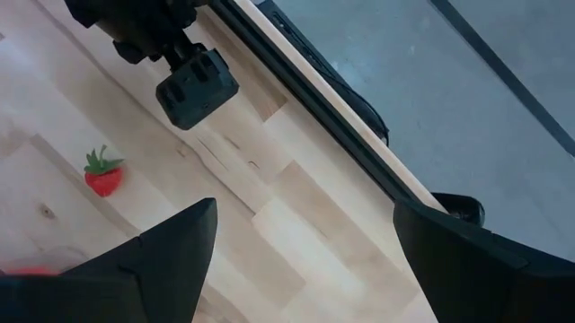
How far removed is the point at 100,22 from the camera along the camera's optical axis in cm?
19.6

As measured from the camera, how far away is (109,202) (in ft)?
1.008

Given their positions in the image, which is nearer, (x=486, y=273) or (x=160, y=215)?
(x=486, y=273)

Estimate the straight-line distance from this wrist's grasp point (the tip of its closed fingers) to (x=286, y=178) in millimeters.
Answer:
230

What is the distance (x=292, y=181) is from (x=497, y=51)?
1.615 metres

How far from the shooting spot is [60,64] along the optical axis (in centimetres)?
31.1

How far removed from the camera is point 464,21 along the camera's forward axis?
1.422 m

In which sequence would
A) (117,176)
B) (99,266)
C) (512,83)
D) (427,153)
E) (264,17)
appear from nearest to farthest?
(99,266) < (117,176) < (264,17) < (427,153) < (512,83)

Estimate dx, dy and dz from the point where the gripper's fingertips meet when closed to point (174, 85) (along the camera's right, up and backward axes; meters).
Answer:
(-0.090, 0.072, -0.098)

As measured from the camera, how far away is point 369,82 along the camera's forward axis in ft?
4.262

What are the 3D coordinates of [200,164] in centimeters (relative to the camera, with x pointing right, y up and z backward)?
(-9.5, -0.4, -32.5)

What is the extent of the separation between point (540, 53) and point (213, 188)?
1.892 meters

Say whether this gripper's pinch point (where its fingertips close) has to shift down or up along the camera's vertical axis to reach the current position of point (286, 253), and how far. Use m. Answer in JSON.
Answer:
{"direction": "down", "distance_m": 0.086}

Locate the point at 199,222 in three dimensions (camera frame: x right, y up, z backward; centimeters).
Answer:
(-2.5, -1.8, -8.5)

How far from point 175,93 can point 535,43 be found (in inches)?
76.45

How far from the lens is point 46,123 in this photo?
0.304 meters

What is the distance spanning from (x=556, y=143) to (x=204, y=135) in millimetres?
1818

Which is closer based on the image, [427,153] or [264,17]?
[264,17]

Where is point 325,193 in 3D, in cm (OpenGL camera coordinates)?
(4.6, -3.8, -34.5)

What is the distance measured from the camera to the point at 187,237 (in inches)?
3.06

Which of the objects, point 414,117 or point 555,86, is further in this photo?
point 555,86

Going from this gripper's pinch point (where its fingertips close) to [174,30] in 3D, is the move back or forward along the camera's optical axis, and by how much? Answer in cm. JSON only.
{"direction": "forward", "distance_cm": 11.4}

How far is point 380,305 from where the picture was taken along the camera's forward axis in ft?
1.131

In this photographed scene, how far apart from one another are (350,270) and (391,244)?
2.32 inches

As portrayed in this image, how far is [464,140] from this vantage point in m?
1.354

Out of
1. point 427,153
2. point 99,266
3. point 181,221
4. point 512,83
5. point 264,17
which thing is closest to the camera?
point 99,266

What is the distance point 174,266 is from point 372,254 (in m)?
0.317
